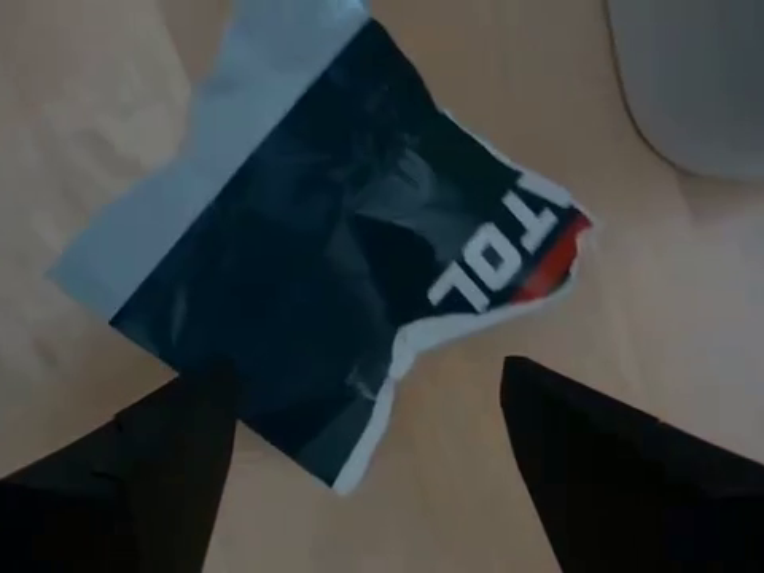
(1) How would the gripper need to translate, in its own coordinates, for its tips to touch the crumpled black-and-white packet located at (328, 287)? Don't use digits.
Solution: one centimetre left, one centimetre up, four centimetres forward
